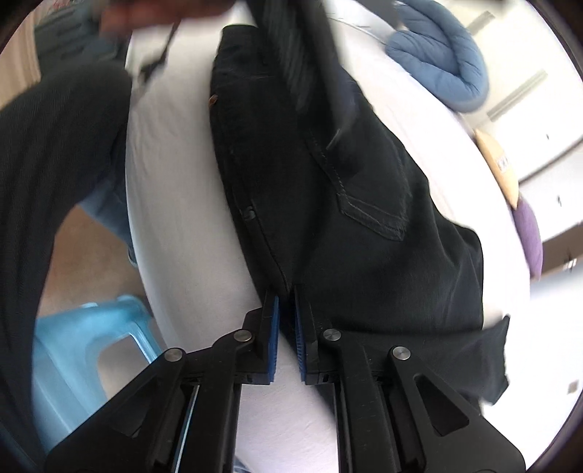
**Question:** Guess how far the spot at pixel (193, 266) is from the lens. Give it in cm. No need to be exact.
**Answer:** roughly 12 centimetres

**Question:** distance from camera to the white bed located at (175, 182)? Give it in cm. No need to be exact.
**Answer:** roughly 13 centimetres

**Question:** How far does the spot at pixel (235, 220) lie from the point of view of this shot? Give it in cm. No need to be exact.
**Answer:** roughly 13 centimetres

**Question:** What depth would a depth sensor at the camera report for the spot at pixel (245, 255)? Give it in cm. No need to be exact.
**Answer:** roughly 13 centimetres

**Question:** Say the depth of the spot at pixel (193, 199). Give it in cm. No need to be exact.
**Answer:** roughly 13 centimetres

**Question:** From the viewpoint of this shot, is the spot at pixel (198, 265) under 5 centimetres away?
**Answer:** no

